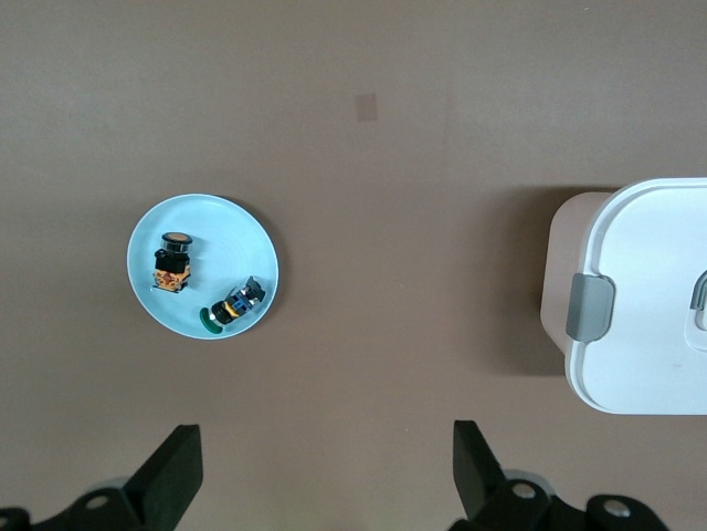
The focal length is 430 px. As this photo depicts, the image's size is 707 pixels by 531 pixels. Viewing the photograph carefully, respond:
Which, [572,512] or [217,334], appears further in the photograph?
[217,334]

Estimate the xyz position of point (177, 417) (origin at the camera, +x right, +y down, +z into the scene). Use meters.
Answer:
(-0.252, 0.207, 0.598)

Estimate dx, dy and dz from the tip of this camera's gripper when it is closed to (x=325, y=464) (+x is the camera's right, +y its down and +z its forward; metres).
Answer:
(-0.036, 0.219, 0.456)

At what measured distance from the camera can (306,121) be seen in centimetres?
49.7

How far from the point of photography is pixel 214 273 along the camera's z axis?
0.54 metres

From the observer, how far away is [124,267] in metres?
0.54

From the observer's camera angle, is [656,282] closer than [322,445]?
Yes

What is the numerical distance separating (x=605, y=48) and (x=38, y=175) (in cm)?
68.0

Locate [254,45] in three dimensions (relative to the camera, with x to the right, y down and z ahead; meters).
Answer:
(-0.115, -0.251, 0.476)

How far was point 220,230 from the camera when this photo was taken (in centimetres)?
52.7

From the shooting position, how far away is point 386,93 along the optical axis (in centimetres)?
49.0

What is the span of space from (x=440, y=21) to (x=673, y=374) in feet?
1.44

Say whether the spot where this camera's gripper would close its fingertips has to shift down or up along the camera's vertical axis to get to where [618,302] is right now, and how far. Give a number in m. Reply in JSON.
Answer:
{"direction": "up", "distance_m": 0.032}

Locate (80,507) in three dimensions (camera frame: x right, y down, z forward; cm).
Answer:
(-6.6, 5.7, 10.2)

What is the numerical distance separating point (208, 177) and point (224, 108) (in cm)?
8.2

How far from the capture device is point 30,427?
23.60 inches

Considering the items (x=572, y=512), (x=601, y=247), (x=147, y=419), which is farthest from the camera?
(x=147, y=419)

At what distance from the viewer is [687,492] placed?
63.9 centimetres

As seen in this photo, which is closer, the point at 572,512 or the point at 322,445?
the point at 572,512

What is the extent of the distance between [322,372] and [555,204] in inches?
14.53

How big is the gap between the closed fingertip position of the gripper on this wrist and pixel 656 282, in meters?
0.37

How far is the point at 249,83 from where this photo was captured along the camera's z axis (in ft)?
1.59

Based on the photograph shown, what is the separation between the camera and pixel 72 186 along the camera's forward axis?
0.51 meters

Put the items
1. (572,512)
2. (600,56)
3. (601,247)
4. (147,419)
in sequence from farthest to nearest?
(147,419) > (600,56) > (601,247) > (572,512)

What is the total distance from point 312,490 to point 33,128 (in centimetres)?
59.8

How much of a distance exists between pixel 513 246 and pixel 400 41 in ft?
0.91

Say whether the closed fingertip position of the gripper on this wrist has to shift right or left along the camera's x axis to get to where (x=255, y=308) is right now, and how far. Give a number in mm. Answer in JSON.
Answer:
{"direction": "left", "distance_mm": 118}
